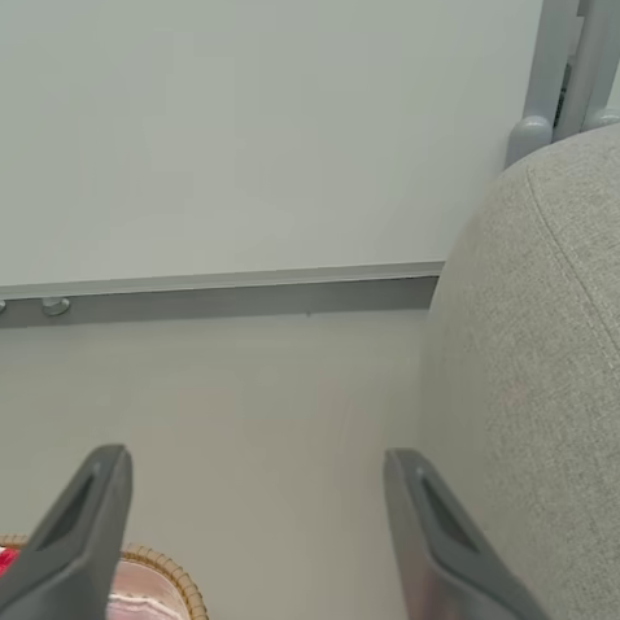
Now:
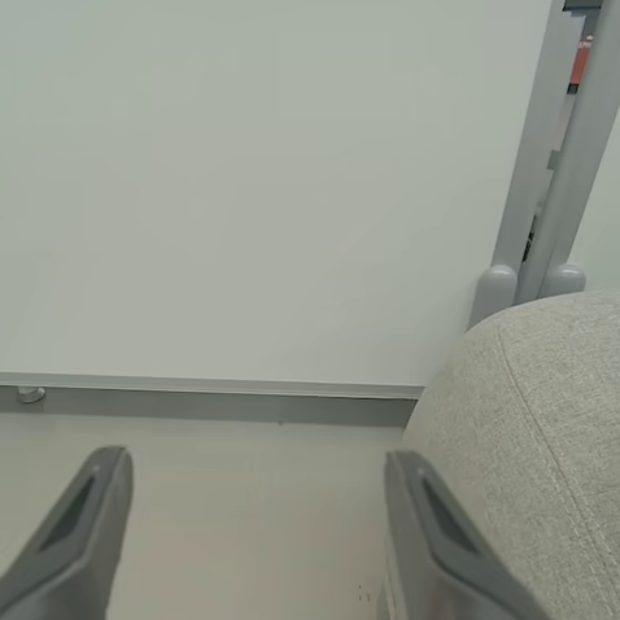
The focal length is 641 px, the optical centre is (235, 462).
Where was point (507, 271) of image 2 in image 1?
[541, 123]
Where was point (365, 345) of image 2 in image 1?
[390, 220]
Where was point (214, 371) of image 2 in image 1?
[235, 263]
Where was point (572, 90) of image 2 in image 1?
out of view
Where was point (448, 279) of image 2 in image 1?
[476, 137]
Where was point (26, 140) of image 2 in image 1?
[17, 28]
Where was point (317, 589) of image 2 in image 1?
[352, 474]
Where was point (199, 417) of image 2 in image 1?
[224, 314]
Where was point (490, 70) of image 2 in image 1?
out of view
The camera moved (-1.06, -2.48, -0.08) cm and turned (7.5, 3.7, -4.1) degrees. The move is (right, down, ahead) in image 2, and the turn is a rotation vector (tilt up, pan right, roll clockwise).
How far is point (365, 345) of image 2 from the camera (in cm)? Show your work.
Same point in image 1: (390, 220)
Lens distortion: small
With the camera's turn undone = (390, 220) rotated by (-7.5, -3.7, 4.1) degrees = (355, 324)
Parallax in y = 324 - 345 = -21 px
Pixels from centre = 324 - 462 = -138 px
Depth = (focal length × move down - pixels from centre × move ahead) / parallax = (641 × (-2.48) - (-138) × (-0.08)) / (-21) = (-1589.68 - 11.04) / (-21) = -1600.72 / (-21) = 76.2 cm
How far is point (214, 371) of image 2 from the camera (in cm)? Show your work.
Same point in image 1: (235, 263)
Lens distortion: small
With the camera's turn undone = (235, 263) rotated by (-7.5, -3.7, 4.1) degrees = (205, 351)
Parallax in y = 351 - 371 = -20 px
Pixels from centre = 351 - 462 = -111 px
Depth = (focal length × move down - pixels from centre × move ahead) / parallax = (641 × (-2.48) - (-111) × (-0.08)) / (-20) = (-1589.68 - 8.88) / (-20) = -1598.56 / (-20) = 79.9 cm
